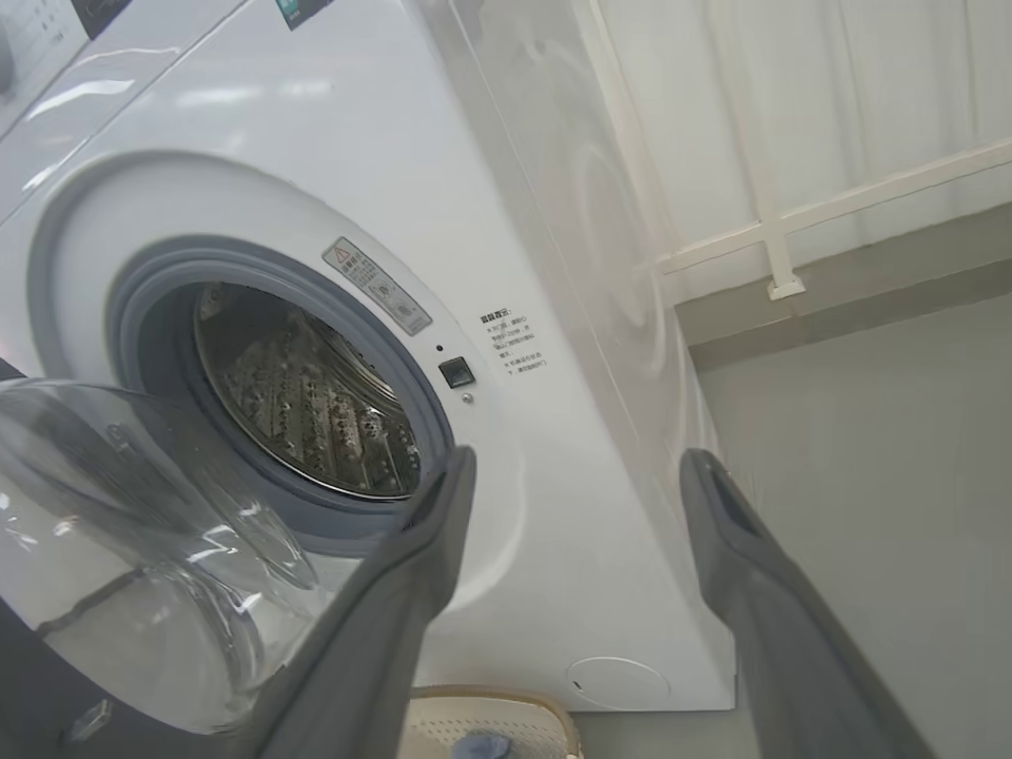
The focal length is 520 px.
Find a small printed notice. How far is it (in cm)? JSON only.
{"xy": [522, 359], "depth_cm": 34.0}
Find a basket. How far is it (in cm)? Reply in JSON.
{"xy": [451, 709], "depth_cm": 57.1}
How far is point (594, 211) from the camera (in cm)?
44.5
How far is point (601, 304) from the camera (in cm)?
40.6
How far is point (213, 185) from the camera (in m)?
0.340
